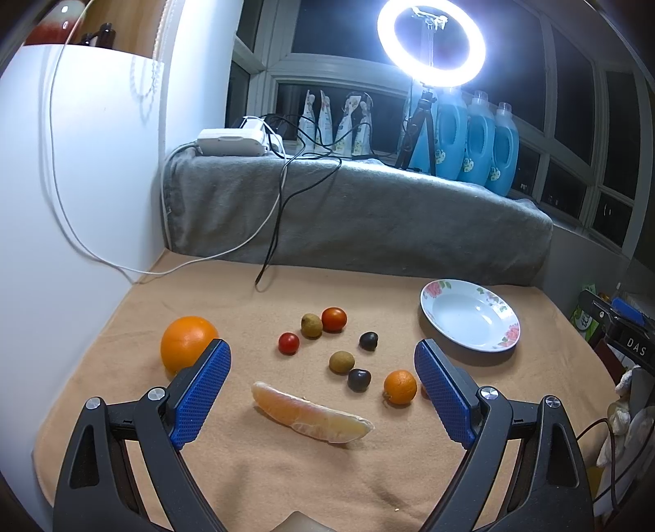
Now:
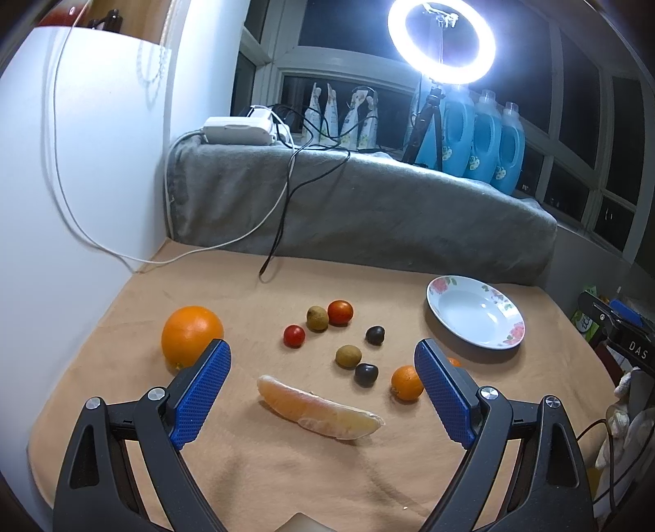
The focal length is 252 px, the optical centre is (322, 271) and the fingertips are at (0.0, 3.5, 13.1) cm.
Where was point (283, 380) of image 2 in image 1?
[277, 386]
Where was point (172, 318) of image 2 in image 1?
[170, 328]
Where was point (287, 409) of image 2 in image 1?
[280, 414]
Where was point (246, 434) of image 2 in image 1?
[242, 438]
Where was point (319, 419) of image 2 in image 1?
[312, 423]
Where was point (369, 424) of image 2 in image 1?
[359, 428]
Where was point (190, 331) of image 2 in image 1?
[187, 341]
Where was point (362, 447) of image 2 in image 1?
[354, 450]
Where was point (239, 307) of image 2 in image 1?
[235, 316]
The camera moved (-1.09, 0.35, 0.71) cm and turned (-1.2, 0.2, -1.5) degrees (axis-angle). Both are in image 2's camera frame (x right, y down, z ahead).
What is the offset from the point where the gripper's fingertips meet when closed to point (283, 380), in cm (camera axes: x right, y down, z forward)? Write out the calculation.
Match in image 1: (277, 386)
Lens distortion: small
Corrected for the turn = (277, 386) rotated by (1.2, -0.2, 1.5) degrees = (274, 379)
Parallax in x = 274 − 283 = -9 px, too small to triangulate
Depth by eye ≈ 23.8 cm
Right of the camera ≈ -4.0 cm
Down from the camera ≈ 11.1 cm
From the fingertips = (right, down, depth) − fingertips = (-4.0, 11.1, 23.8) − (0.0, 3.5, 13.1) = (-4.0, 7.6, 10.7) cm
If I closed now, would that point be between the fingertips? no
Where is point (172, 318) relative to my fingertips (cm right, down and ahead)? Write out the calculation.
Match in image 1: (170, 328)
Lens distortion: too large to triangulate
Depth by eye ≈ 21.5 cm
Right of the camera ≈ -14.9 cm
Down from the camera ≈ 4.7 cm
From the fingertips = (right, down, depth) − fingertips = (-14.9, 4.7, 21.5) − (0.0, 3.5, 13.1) = (-14.9, 1.2, 8.4) cm
If I closed now, would that point be between the fingertips? no
